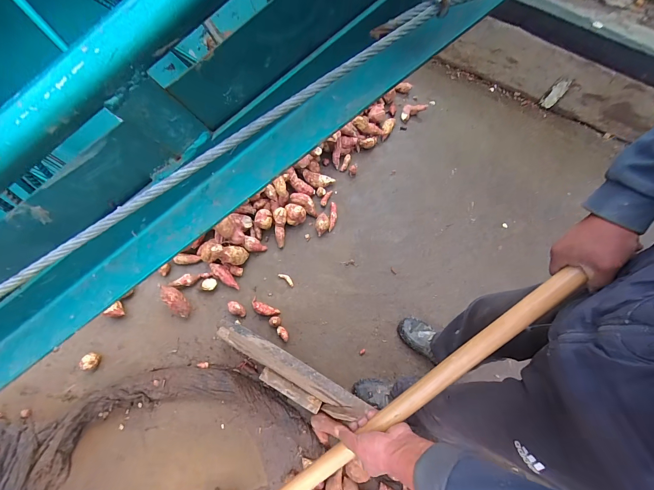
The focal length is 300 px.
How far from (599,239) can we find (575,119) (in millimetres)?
2097

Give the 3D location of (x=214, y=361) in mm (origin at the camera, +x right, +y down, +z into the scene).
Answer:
(-444, 459, 1167)

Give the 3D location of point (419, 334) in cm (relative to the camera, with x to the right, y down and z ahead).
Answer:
(37.5, 36.3, 119.7)

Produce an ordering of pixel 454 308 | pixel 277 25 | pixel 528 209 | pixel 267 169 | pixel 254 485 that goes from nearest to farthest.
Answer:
pixel 277 25 < pixel 267 169 < pixel 254 485 < pixel 454 308 < pixel 528 209

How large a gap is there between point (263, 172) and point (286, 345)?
3.492 feet

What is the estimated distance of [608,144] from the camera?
1.822 meters

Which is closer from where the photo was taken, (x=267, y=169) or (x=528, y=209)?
(x=267, y=169)

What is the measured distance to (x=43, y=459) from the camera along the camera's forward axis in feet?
3.282

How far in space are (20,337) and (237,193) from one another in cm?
23.7

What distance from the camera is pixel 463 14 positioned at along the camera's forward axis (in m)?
0.202

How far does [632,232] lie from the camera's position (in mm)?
383

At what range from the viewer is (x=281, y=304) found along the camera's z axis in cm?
127.6

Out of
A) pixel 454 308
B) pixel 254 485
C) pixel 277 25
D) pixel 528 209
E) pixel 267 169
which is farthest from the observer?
pixel 528 209

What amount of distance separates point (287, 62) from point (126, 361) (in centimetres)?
136.1

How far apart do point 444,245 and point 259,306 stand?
37.21 inches

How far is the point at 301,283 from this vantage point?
132.2 centimetres

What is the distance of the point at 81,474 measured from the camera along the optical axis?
102.0 centimetres

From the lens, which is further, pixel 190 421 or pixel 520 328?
pixel 190 421

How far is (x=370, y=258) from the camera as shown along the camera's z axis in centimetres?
140.9

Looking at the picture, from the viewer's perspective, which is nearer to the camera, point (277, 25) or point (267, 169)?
point (277, 25)

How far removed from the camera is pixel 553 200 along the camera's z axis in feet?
5.147

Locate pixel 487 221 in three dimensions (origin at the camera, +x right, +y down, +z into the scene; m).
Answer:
(0.841, -0.122, 1.549)
